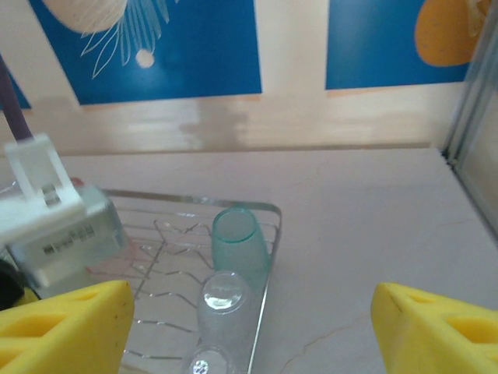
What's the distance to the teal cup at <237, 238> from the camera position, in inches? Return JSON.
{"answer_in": 13.6}
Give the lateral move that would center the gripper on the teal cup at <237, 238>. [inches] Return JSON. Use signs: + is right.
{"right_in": -0.6}
